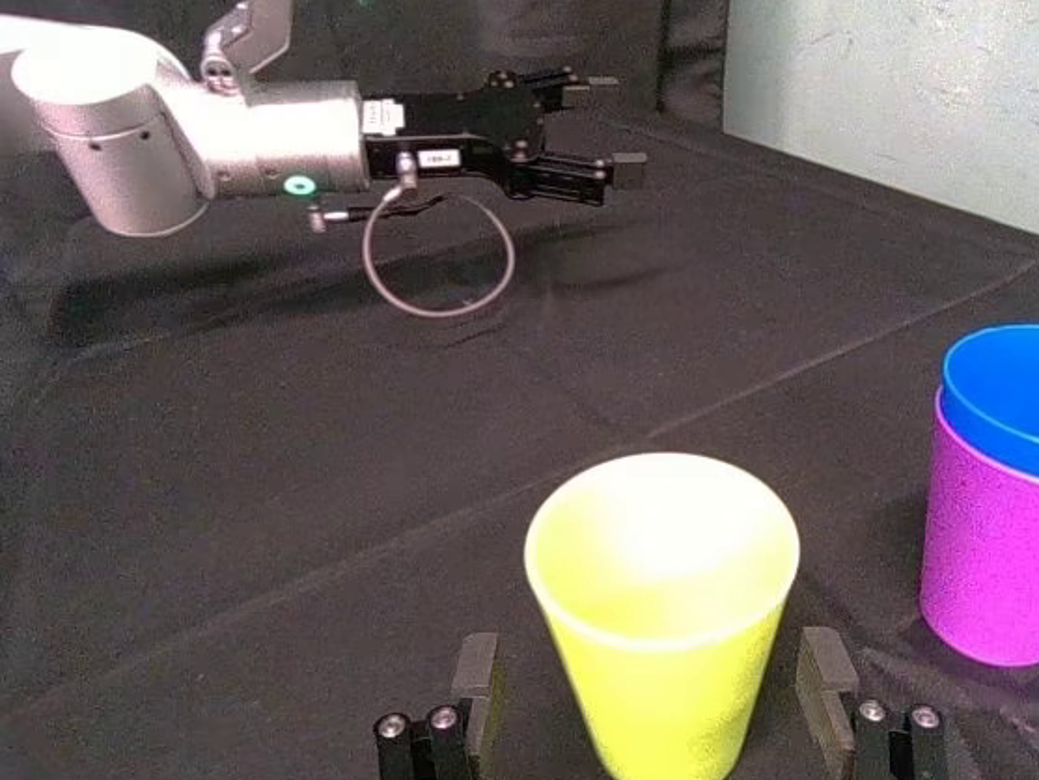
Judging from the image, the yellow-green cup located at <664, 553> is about 8.9 centimetres long.
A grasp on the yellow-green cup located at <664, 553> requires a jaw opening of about 5.6 centimetres.
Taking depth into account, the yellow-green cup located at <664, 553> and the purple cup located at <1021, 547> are 9.5 centimetres apart.
